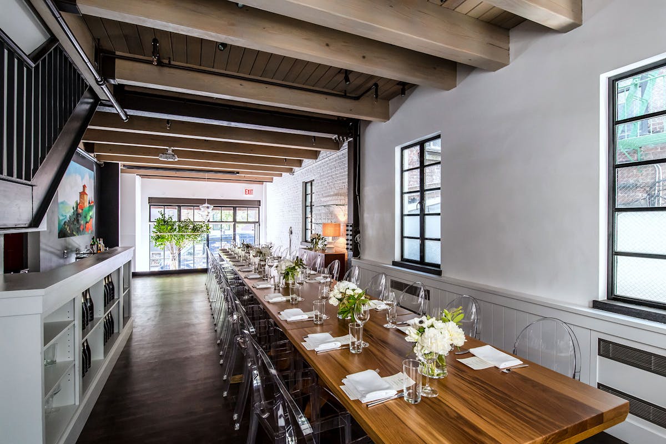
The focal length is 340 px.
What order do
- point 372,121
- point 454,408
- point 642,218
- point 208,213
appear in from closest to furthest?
1. point 454,408
2. point 642,218
3. point 372,121
4. point 208,213

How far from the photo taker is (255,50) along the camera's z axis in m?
3.40

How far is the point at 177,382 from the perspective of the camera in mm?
3213

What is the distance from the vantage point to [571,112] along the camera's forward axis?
8.36 feet

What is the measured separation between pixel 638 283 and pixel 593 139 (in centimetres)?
104

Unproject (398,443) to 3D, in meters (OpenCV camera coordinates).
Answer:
(0.22, 0.76, 1.15)

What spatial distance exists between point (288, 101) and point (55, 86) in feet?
7.31

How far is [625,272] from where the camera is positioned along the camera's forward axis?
7.68 feet

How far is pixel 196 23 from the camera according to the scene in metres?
2.49

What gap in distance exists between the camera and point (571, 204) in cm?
255

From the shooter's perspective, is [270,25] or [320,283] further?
[320,283]

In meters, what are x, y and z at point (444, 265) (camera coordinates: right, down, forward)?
(1.27, 0.49, 3.83)

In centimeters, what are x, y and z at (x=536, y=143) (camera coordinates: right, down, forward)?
(170, -65, 279)

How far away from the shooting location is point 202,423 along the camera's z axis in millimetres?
2531

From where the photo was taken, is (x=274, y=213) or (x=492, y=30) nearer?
(x=492, y=30)

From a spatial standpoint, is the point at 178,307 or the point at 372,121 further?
the point at 178,307

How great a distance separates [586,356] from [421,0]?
116 inches

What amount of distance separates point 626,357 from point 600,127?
1.56m

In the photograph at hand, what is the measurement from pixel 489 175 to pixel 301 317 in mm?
2216

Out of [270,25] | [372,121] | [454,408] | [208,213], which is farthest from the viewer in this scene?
[208,213]

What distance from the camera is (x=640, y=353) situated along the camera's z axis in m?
2.13

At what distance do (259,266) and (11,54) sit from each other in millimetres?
3486

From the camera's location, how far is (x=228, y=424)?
8.25 ft
